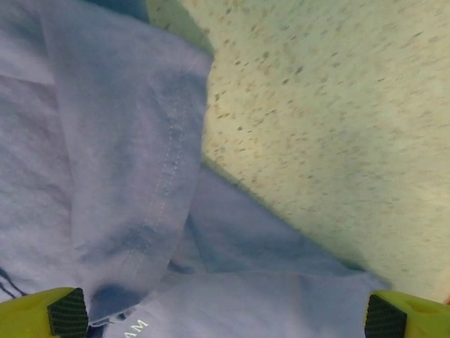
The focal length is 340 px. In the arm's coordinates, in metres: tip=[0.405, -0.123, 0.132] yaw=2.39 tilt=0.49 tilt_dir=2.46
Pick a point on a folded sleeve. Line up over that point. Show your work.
Folded sleeve: at (130, 146)
Spot straight below the gripper: (130, 171)
Offset right in the picture ≈ 0.002 m
Offset up in the picture ≈ 0.013 m
Picture right, in the arm's axes = (cos(yaw), sin(yaw)) = (cos(2.39), sin(2.39)) = (-0.731, 0.683)
Picture up, in the arm's axes = (-sin(yaw), cos(yaw)) = (-0.683, -0.731)
Move = offset right × picture right + offset up × picture up = 0.002 × (-0.731, 0.683) + 0.013 × (-0.683, -0.731) = (-0.010, -0.008) m
New position = tip + move = (0.405, -0.123) + (-0.010, -0.008) = (0.395, -0.131) m
Length of the move = √((-0.010)² + (-0.008)²) = 0.013 m
Lined up before moving (within 0.02 m)? 0.013 < 0.02, so yes
